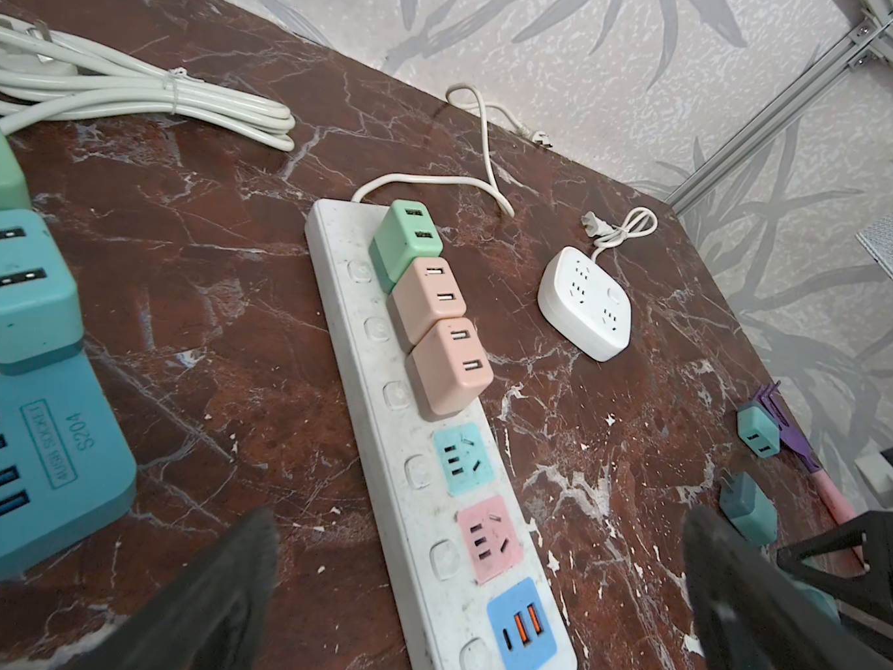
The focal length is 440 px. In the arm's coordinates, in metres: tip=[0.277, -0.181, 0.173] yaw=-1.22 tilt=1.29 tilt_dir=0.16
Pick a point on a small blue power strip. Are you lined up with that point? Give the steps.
Small blue power strip: pixel (27, 458)
Where the gripper would land if lowered vertically: (274, 642)
Gap right in the image ≈ -0.109 m
Gap up in the image ≈ 0.042 m
Image right, in the arm's axes = (cos(yaw), sin(yaw)) = (cos(-1.22), sin(-1.22)) = (0.344, -0.939)
Image up, in the arm's axes = (-sin(yaw), cos(yaw)) = (0.939, 0.344)
Move = gap right · image right + gap up · image up = -0.109 · (0.344, -0.939) + 0.042 · (0.939, 0.344) = (0.002, 0.117) m
New position = tip + move = (0.277, -0.181) + (0.002, 0.117) = (0.279, -0.064) m
Length of the move = √(0.002² + 0.117²) = 0.117 m
Lined up (within 0.02 m)? 0.117 ≥ 0.02, so no
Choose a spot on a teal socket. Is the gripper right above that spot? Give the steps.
Teal socket: pixel (405, 238)
Where the gripper would land if lowered vertically: (274, 642)
Gap right in the image ≈ 0.005 m
Gap up in the image ≈ 0.178 m
Image right, in the arm's axes = (cos(yaw), sin(yaw)) = (cos(-1.22), sin(-1.22)) = (0.344, -0.939)
Image up, in the arm's axes = (-sin(yaw), cos(yaw)) = (0.939, 0.344)
Move = gap right · image right + gap up · image up = 0.005 · (0.344, -0.939) + 0.178 · (0.939, 0.344) = (0.169, 0.057) m
New position = tip + move = (0.277, -0.181) + (0.169, 0.057) = (0.446, -0.124) m
Length of the move = √(0.169² + 0.057²) = 0.178 m
Lined up (within 0.02 m)? 0.178 ≥ 0.02, so no
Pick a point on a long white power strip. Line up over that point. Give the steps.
Long white power strip: pixel (488, 629)
Where the gripper would land if lowered vertically: (274, 642)
Gap right in the image ≈ 0.093 m
Gap up in the image ≈ 0.006 m
Image right, in the arm's axes = (cos(yaw), sin(yaw)) = (cos(-1.22), sin(-1.22)) = (0.344, -0.939)
Image up, in the arm's axes = (-sin(yaw), cos(yaw)) = (0.939, 0.344)
Move = gap right · image right + gap up · image up = 0.093 · (0.344, -0.939) + 0.006 · (0.939, 0.344) = (0.038, -0.085) m
New position = tip + move = (0.277, -0.181) + (0.038, -0.085) = (0.315, -0.266) m
Length of the move = √(0.038² + (-0.085)²) = 0.093 m
Lined up before moving (within 0.02 m)? 0.093 ≥ 0.02, so no
